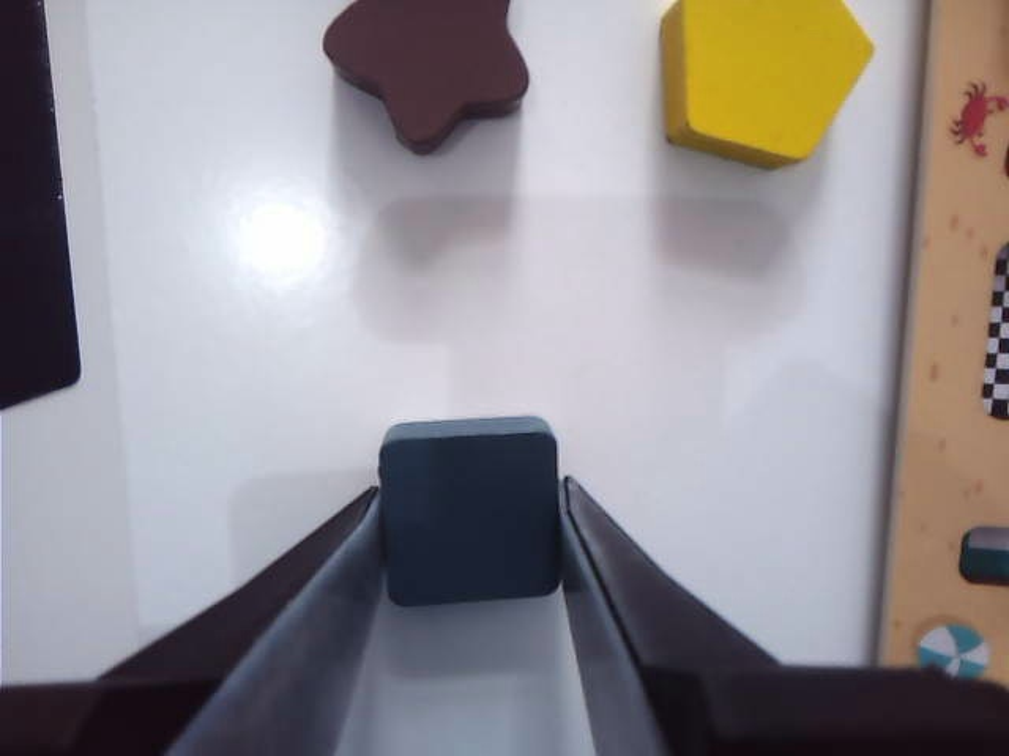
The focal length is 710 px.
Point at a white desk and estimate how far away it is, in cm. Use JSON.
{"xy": [238, 396], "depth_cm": 14.4}
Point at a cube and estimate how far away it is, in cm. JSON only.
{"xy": [469, 507], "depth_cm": 11.8}
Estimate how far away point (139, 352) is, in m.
0.141
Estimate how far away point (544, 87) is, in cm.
13.9
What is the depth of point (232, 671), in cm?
6.1
